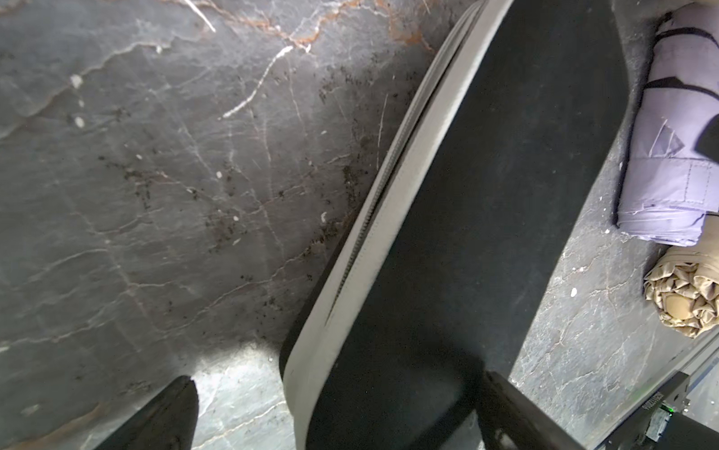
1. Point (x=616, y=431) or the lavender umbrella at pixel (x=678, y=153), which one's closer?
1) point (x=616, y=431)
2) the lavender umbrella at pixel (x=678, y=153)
2) the lavender umbrella at pixel (x=678, y=153)
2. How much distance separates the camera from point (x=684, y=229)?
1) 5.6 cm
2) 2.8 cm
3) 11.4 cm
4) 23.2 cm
4) 23.2 cm
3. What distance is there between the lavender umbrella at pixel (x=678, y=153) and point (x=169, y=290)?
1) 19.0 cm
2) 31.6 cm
2) 31.6 cm
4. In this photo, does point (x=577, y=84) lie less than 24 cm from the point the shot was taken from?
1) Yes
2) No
1) Yes
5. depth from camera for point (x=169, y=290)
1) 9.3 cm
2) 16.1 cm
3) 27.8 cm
1) 9.3 cm
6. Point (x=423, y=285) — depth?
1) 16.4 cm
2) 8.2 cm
2) 8.2 cm
